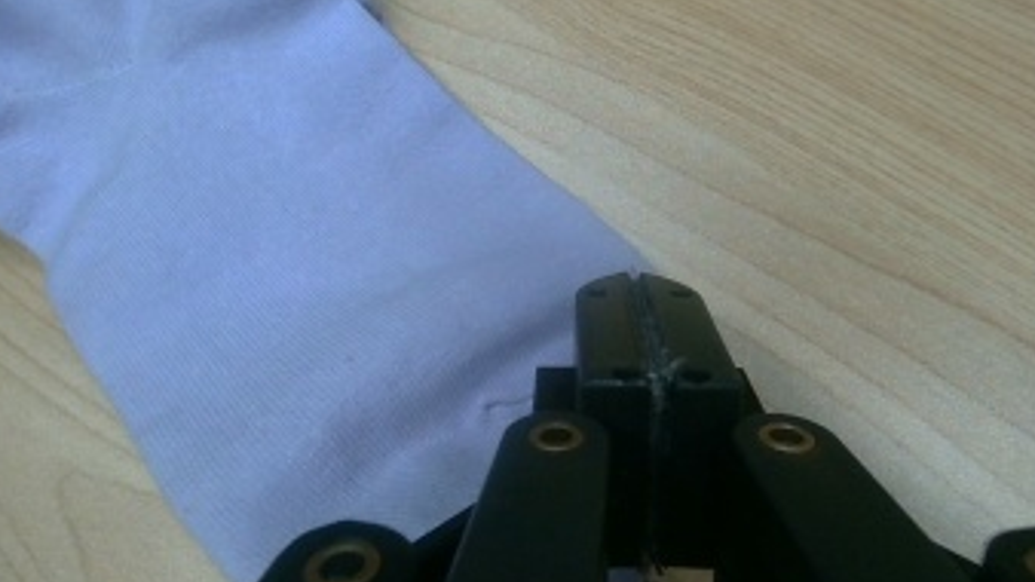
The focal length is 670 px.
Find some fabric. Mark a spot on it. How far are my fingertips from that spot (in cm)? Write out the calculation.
Where the fingertips would meet: pixel (617, 354), depth: about 11.2 cm
Fabric: pixel (316, 258), depth: about 12.9 cm
Ahead = object depth - fingertip depth = 12.9 - 11.2 = 1.7 cm
Right of the fingertips: about -5.7 cm
Down from the fingertips: about -1.7 cm
Distance = sqrt(ahead^2 + right^2 + down^2) = sqrt(1.7^2 + (-5.7)^2 + (-1.7)^2) = 6.2 cm
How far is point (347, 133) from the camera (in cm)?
13.7
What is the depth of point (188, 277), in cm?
12.9
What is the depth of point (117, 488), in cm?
11.9
